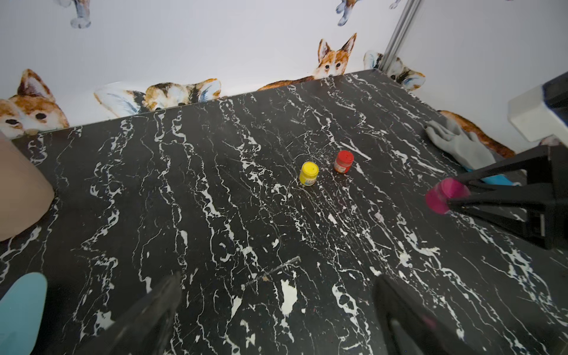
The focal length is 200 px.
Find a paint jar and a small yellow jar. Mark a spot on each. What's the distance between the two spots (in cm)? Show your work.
Paint jar: at (344, 160), depth ~ 40.2 cm
Small yellow jar: at (310, 170), depth ~ 37.8 cm
Gap across the image ~ 7.4 cm
Depth gap = 40.2 - 37.8 = 2.4 cm
Distance = sqrt(gap across the image**2 + depth gap**2) = sqrt(7.4**2 + 2.4**2) = 7.8 cm
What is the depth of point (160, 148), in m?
0.422
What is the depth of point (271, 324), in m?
0.264
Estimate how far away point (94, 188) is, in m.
0.355
